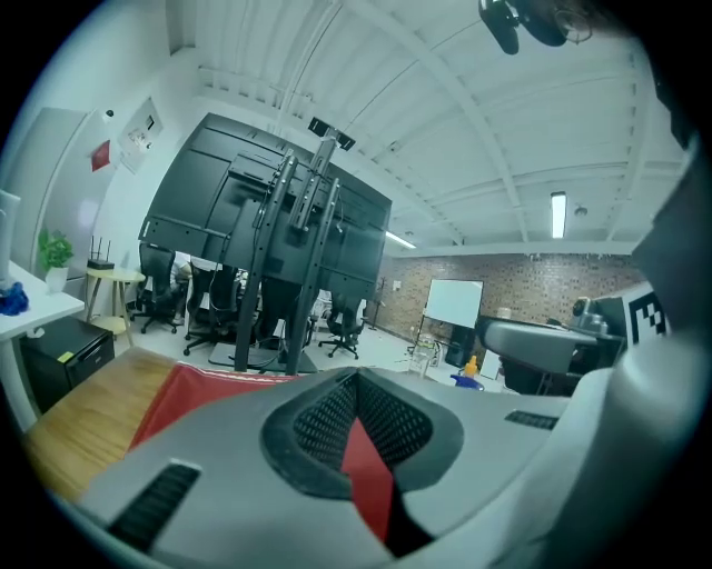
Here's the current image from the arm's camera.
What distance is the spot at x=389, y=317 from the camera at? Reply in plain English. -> Approximately 5.53 m.
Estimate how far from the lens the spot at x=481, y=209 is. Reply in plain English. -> I'd say 2.73 m.
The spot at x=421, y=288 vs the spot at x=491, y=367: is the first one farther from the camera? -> Yep.
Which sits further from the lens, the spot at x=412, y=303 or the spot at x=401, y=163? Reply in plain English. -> the spot at x=412, y=303
